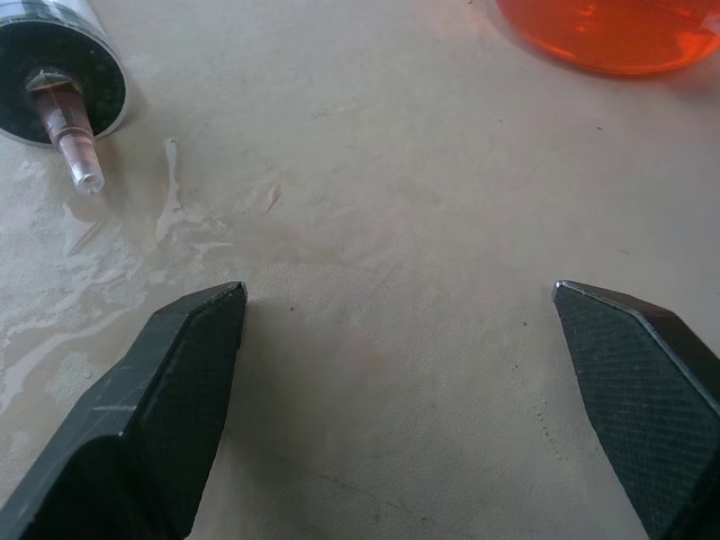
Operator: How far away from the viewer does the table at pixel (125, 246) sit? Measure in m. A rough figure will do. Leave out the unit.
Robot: 0.11
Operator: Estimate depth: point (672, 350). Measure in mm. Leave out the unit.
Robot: 66
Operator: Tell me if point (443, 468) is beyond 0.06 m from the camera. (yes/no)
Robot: yes
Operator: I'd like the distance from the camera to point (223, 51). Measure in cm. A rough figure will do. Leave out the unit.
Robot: 15
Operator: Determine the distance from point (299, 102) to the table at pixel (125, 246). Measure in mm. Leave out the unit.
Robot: 67
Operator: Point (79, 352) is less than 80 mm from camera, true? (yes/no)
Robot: no
